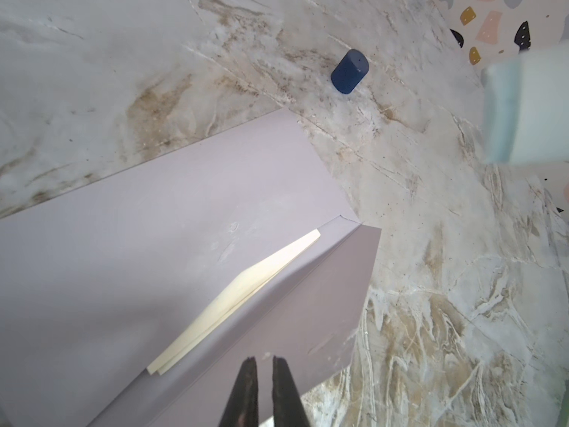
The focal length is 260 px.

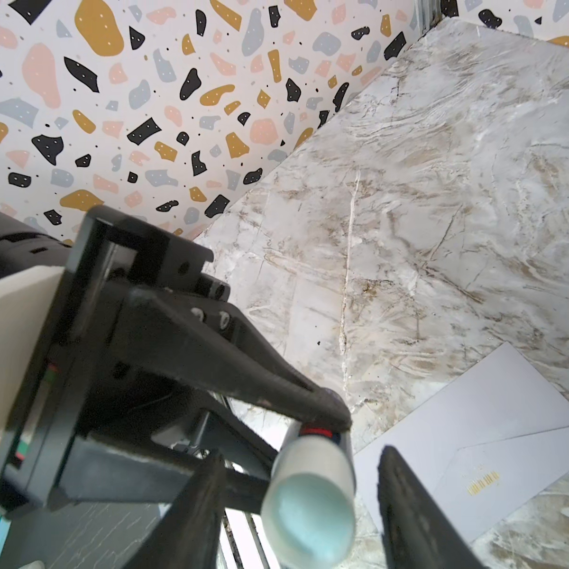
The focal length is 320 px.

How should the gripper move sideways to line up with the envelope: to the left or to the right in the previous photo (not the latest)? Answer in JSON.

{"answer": "left"}

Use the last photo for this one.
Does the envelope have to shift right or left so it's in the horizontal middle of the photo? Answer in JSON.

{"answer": "left"}

